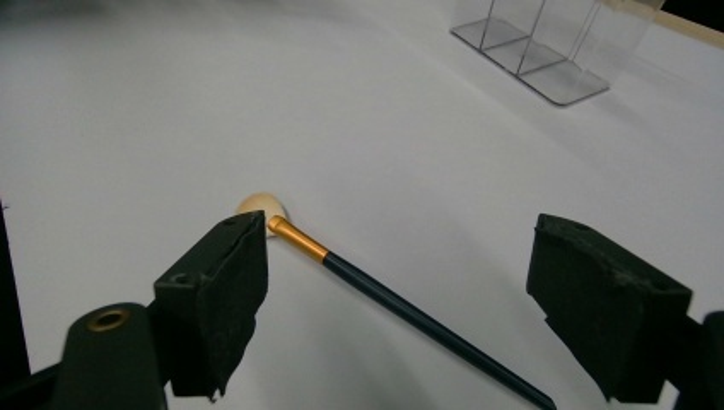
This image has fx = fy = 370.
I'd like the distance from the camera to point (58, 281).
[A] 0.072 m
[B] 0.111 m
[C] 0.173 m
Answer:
C
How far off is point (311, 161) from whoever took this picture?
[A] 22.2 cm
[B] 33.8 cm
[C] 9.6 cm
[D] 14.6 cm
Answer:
A
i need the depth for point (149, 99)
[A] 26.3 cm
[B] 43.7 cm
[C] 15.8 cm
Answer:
A
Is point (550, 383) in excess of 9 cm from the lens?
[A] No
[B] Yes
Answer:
B
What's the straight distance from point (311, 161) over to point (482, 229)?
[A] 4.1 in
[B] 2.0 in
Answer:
A
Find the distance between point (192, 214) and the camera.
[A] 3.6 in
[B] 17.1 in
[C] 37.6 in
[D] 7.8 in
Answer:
D
